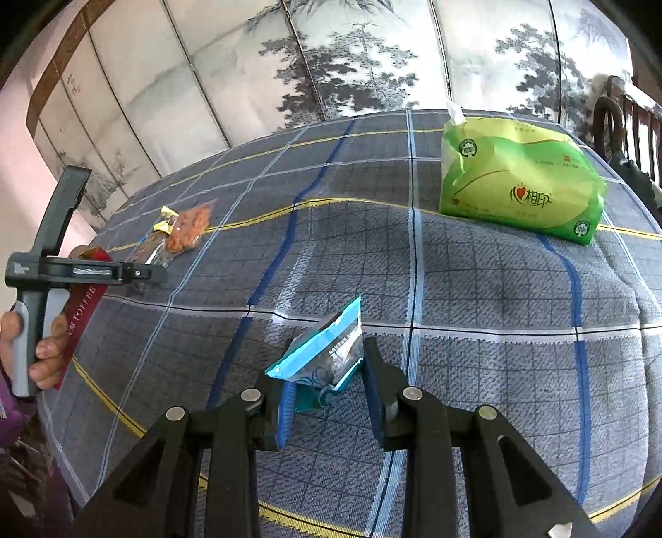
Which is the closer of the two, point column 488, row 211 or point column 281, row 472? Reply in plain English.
Point column 281, row 472 is closer.
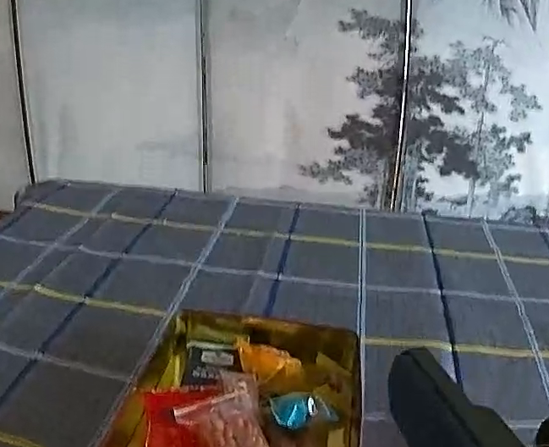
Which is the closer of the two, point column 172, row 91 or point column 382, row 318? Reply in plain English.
Point column 382, row 318 is closer.
